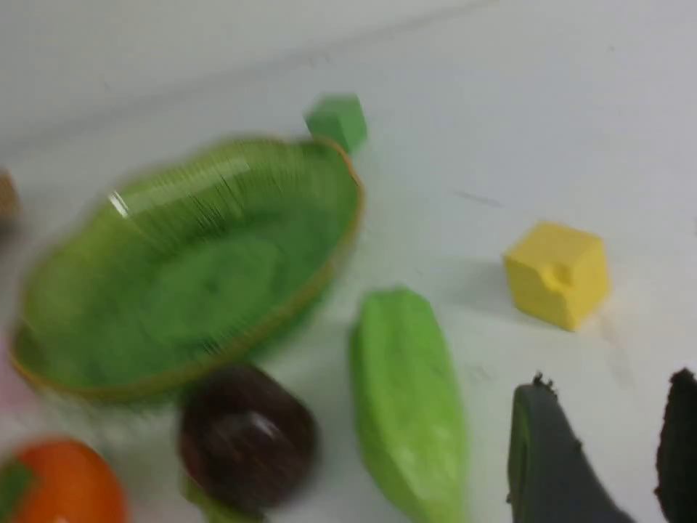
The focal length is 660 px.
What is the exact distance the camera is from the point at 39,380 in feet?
1.191

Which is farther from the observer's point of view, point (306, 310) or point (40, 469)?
point (306, 310)

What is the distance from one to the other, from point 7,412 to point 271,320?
21.3 cm

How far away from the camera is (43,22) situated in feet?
2.268

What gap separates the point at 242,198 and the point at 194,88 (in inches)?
11.78

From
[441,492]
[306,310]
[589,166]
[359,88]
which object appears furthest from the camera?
[359,88]

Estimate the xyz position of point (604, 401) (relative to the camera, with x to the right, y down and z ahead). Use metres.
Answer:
(0.112, 0.061, 0.289)

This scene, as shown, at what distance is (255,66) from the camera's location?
0.745 metres

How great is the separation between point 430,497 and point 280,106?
49.2cm

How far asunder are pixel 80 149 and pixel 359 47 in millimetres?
337

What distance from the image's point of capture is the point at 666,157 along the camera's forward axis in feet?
1.343

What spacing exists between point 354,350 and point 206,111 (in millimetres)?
485

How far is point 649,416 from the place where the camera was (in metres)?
0.276

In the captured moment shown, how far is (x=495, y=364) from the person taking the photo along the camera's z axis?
0.325 meters

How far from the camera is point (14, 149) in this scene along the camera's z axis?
773 mm

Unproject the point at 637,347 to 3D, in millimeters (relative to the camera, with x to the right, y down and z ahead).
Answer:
(133, 40, 305)

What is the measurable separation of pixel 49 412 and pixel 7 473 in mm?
127

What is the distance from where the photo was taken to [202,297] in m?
0.449

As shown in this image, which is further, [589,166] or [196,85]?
[196,85]

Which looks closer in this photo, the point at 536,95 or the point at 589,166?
the point at 589,166

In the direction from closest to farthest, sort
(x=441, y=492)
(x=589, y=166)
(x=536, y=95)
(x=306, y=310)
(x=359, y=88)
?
(x=441, y=492)
(x=306, y=310)
(x=589, y=166)
(x=536, y=95)
(x=359, y=88)

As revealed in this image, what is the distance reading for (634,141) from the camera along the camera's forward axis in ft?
1.425

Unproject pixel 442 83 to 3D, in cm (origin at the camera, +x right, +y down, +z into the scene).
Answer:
(8.4, -15.9, 59.4)
